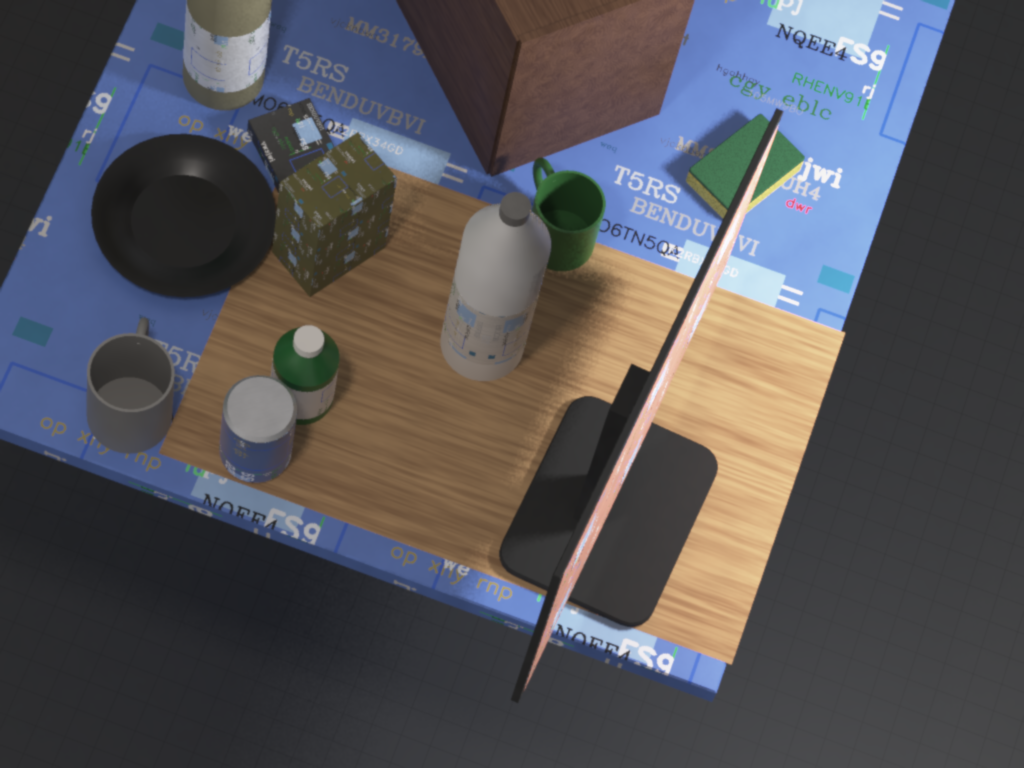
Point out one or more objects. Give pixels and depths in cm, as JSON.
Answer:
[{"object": "bottle", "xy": [307, 370], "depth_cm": 349.6}, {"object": "sponge", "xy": [733, 162], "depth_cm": 374.6}]

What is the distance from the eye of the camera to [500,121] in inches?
143.08

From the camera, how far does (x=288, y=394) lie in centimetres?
348.2

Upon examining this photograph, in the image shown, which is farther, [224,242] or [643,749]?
[643,749]

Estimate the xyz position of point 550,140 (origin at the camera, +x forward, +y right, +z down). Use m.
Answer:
(3.723, 0.041, -0.260)

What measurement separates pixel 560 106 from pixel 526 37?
7.28 inches

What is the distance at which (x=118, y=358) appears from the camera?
139.36 inches

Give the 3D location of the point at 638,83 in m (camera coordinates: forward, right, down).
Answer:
(3.696, 0.134, -0.319)

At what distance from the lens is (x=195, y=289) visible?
11.888 ft

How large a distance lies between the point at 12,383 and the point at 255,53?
16.93 inches

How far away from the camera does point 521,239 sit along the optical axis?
339.7 centimetres

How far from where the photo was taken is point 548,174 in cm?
365.9

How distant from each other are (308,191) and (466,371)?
0.260 metres

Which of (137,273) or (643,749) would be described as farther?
(643,749)

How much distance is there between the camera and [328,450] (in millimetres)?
3582

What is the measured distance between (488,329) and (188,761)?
94.2 centimetres

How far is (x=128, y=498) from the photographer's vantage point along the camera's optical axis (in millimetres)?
4357

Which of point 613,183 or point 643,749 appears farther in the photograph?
point 643,749
